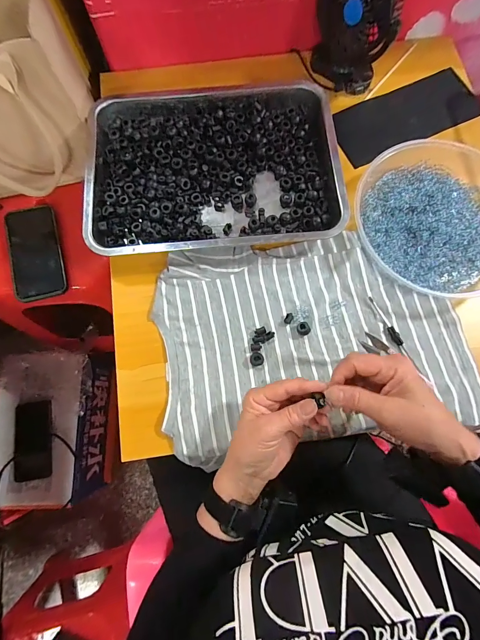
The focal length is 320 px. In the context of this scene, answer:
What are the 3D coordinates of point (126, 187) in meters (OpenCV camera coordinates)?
(-0.164, -0.192, 0.464)

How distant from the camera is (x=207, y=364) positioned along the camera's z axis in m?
0.417

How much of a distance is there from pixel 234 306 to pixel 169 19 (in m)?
0.433

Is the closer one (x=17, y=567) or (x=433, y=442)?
(x=433, y=442)

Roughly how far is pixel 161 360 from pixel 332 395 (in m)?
0.223

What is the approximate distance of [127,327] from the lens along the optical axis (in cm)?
42.9

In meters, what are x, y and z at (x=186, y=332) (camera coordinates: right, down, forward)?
(-0.070, 0.016, 0.426)

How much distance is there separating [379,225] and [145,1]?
449mm

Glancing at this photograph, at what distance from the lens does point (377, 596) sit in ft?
0.759

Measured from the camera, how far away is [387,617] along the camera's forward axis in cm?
21.6

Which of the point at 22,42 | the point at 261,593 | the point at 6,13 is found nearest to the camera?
the point at 261,593

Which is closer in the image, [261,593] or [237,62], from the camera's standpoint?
[261,593]

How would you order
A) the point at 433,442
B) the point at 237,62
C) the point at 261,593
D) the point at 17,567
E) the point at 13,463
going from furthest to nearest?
the point at 17,567 → the point at 13,463 → the point at 237,62 → the point at 433,442 → the point at 261,593

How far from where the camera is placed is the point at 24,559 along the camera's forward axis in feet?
2.757

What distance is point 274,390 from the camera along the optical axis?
35.2 cm

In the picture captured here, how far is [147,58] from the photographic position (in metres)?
0.513

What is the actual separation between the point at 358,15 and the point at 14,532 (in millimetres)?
1273

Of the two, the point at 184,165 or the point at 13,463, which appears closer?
the point at 184,165

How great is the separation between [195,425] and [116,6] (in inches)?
22.77

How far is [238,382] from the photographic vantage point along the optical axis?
41.3 centimetres

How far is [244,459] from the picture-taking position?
335 millimetres

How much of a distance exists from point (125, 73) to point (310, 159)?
340 mm

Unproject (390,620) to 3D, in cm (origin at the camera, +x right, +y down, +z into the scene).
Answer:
(9.9, 19.7, 21.5)
